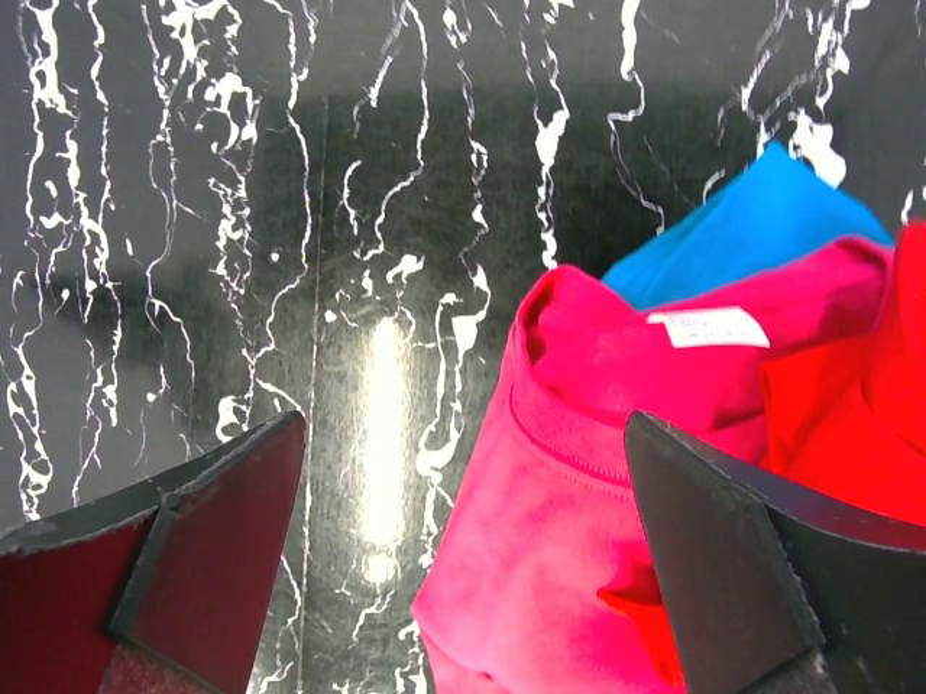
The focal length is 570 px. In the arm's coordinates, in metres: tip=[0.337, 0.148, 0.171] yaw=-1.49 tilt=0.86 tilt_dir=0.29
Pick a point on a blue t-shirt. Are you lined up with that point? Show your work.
Blue t-shirt: pixel (776, 213)
Spot straight below the gripper: (510, 394)
Offset right in the image ≈ 0.106 m
Offset up in the image ≈ 0.074 m
Image right, in the arm's axes = (cos(yaw), sin(yaw)) = (cos(-1.49), sin(-1.49)) = (0.081, -0.997)
Image up, in the arm's axes = (-sin(yaw), cos(yaw)) = (0.997, 0.081)
Move = offset right × image right + offset up × image up = 0.106 × (0.081, -0.997) + 0.074 × (0.997, 0.081) = (0.082, -0.100) m
New position = tip + move = (0.337, 0.148) + (0.082, -0.100) = (0.419, 0.048) m
Distance to move = √(0.082² + (-0.100)²) = 0.129 m
Lined up (within 0.02 m)? 0.129 ≥ 0.02, so no
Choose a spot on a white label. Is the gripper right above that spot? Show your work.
White label: pixel (705, 326)
Spot straight below the gripper: (510, 394)
Offset right in the image ≈ 0.063 m
Offset up in the image ≈ 0.026 m
Image right, in the arm's axes = (cos(yaw), sin(yaw)) = (cos(-1.49), sin(-1.49)) = (0.081, -0.997)
Image up, in the arm's axes = (-sin(yaw), cos(yaw)) = (0.997, 0.081)
Move = offset right × image right + offset up × image up = 0.063 × (0.081, -0.997) + 0.026 × (0.997, 0.081) = (0.031, -0.061) m
New position = tip + move = (0.337, 0.148) + (0.031, -0.061) = (0.368, 0.087) m
Distance to move = √(0.031² + (-0.061)²) = 0.068 m
Lined up (within 0.02 m)? 0.068 ≥ 0.02, so no
